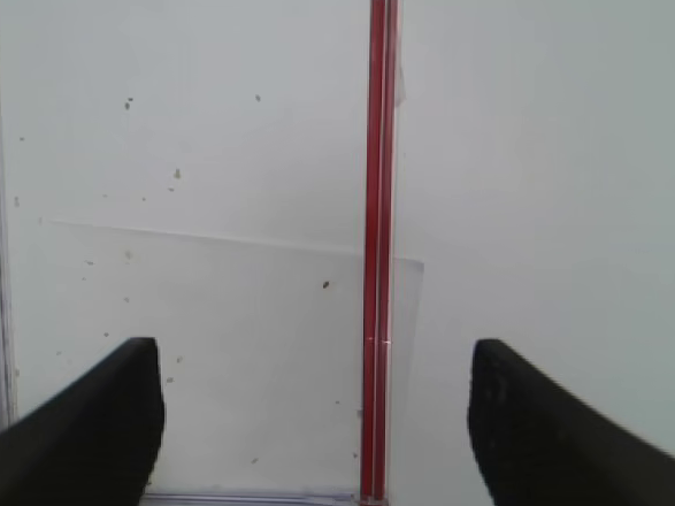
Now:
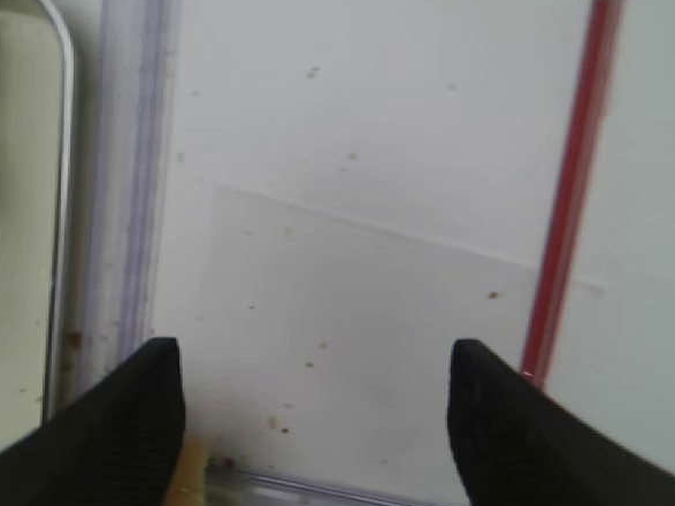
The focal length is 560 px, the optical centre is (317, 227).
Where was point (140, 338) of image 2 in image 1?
[6, 381]
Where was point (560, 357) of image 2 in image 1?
[398, 333]
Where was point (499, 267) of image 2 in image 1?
[328, 258]
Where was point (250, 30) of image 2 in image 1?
[61, 76]
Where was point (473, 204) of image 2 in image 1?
[293, 204]
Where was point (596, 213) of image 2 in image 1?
[403, 195]
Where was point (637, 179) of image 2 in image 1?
[433, 160]
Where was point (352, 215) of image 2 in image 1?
[186, 231]
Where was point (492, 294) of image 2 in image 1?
[325, 284]
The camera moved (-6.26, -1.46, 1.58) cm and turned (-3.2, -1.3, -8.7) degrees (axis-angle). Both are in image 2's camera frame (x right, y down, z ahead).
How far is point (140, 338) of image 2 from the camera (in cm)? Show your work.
In image 1: (6, 381)
Lens distortion: small
With the camera's turn undone = (6, 381) rotated by (3.2, 1.3, 8.7) degrees = (9, 300)
Parallax in x = 9 - 140 = -131 px
Pixels from centre = 9 - 317 = -308 px
Depth = (focal length * move right - pixels from centre * move ahead) / parallax = (560 * (-6.26) - (-308) * 1.58) / (-131) = (-3505.6 - (-486.64)) / (-131) = -3018.96 / (-131) = 23.0 cm
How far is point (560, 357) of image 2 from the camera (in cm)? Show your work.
In image 1: (398, 333)
Lens distortion: small
With the camera's turn undone = (398, 333) rotated by (3.2, 1.3, 8.7) degrees = (396, 313)
Parallax in x = 396 - 560 = -164 px
Pixels from centre = 396 - 317 = 79 px
Depth = (focal length * move right - pixels from centre * move ahead) / parallax = (560 * (-6.26) - 79 * 1.58) / (-164) = (-3505.6 - 124.82) / (-164) = -3630.42 / (-164) = 22.1 cm
